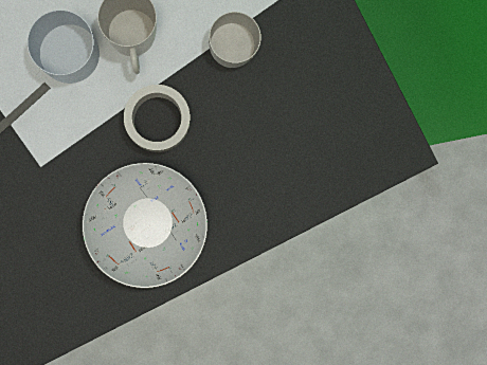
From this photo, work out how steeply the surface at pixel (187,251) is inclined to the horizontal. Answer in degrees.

57°

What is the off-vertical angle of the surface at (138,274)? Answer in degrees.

32°

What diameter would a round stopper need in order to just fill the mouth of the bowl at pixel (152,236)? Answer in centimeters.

18.0 cm

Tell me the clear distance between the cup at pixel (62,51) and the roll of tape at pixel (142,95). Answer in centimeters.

7.8 cm

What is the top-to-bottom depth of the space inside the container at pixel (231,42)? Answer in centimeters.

5.3 cm

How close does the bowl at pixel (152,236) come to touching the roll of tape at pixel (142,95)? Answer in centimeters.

2.9 cm

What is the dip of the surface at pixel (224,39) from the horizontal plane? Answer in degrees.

0°

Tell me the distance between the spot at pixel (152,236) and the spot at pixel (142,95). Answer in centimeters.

22.3 cm

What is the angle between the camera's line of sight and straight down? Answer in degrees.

6°

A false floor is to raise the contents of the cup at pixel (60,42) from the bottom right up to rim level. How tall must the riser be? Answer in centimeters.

7.4 cm

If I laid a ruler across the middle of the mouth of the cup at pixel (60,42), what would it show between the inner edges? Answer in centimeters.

9.6 cm

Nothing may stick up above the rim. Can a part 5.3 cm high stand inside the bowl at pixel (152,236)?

Yep

